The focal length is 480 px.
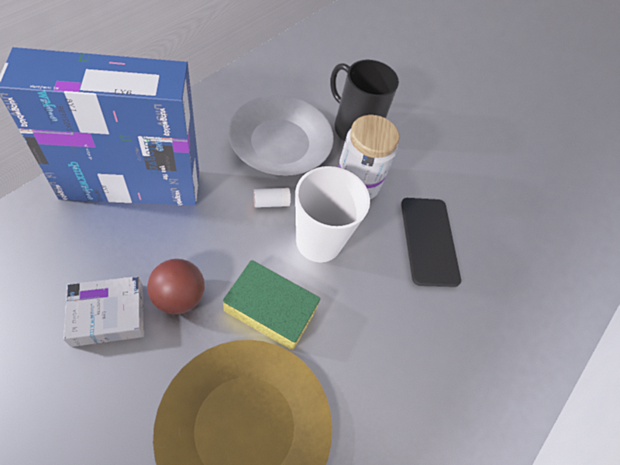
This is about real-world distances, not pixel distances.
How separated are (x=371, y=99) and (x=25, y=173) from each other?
791mm

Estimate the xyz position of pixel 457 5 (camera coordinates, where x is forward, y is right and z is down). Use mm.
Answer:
(1011, 314, -483)

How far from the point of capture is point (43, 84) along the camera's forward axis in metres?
0.49

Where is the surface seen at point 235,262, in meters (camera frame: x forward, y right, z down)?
(0.636, -0.100, 0.040)

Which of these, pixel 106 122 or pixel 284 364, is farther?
pixel 284 364

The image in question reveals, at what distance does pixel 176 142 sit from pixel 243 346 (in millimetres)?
253

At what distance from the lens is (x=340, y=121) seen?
75.2 cm

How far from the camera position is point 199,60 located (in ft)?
4.03

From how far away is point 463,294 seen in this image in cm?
65.8

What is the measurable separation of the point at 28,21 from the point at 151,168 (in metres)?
0.47

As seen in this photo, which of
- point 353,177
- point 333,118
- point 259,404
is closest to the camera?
point 259,404

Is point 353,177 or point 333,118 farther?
point 333,118

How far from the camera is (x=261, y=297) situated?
0.58m

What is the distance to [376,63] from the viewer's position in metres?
0.72

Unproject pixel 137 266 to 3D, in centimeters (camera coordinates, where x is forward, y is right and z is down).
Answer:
(61.5, -22.3, 4.4)

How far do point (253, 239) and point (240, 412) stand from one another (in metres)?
0.23

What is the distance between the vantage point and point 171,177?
615 mm

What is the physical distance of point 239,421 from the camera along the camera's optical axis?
533 millimetres

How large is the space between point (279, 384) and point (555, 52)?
2.856 ft

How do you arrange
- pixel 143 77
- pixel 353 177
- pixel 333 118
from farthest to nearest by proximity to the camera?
pixel 333 118 > pixel 353 177 > pixel 143 77

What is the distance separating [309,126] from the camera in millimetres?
766

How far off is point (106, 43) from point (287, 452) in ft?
2.86
